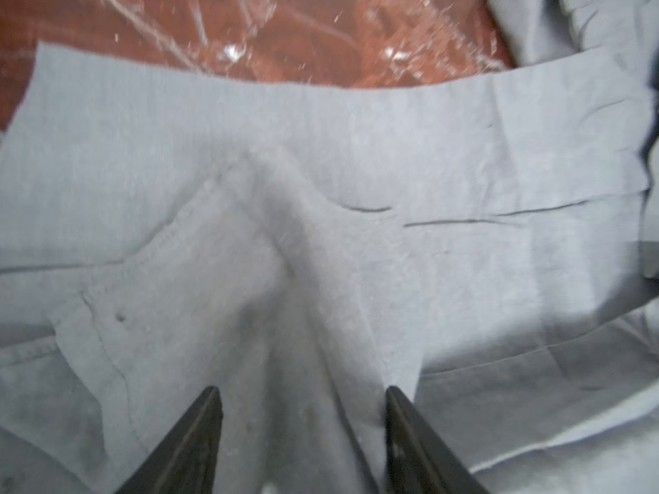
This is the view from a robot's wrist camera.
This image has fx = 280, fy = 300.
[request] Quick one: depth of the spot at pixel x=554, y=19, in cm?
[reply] 24.3 centimeters
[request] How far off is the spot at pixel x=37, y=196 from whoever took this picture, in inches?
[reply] 4.8 inches
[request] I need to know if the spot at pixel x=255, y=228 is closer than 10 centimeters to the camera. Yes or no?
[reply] No
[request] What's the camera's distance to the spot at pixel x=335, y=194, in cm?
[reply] 16.4 centimeters
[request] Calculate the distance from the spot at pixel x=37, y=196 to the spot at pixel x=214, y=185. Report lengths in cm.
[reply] 8.4 centimeters
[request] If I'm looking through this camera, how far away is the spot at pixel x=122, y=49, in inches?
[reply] 5.8 inches
